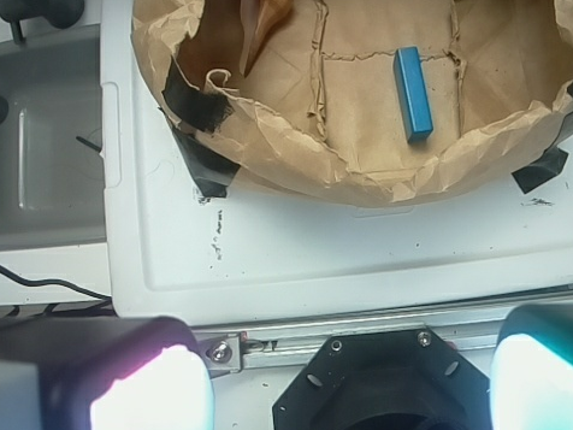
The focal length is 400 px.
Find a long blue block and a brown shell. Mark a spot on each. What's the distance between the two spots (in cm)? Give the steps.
Long blue block: at (414, 90), depth ~ 27.5 cm
Brown shell: at (261, 9), depth ~ 28.5 cm
Difference in the image plane ~ 12.6 cm
Depth difference = 28.5 - 27.5 = 1.0 cm
Straight-line distance = sqrt(difference in the image plane**2 + depth difference**2) = sqrt(12.6**2 + 1.0**2) = 12.6 cm
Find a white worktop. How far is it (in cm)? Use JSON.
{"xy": [367, 251], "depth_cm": 28.6}
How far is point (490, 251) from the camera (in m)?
0.285
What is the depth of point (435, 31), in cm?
30.1
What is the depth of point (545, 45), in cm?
28.6
